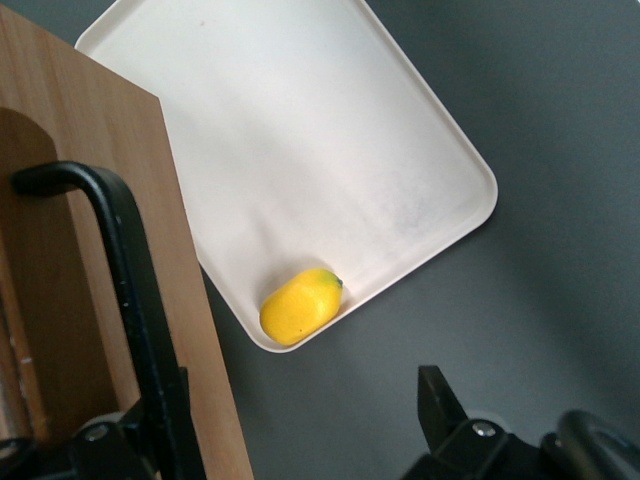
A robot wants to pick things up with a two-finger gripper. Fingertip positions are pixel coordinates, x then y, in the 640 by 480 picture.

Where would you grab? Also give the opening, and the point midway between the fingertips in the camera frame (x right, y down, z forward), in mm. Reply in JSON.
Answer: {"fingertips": [[282, 270], [327, 333]], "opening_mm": 71, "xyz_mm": [-18, 57, 356]}

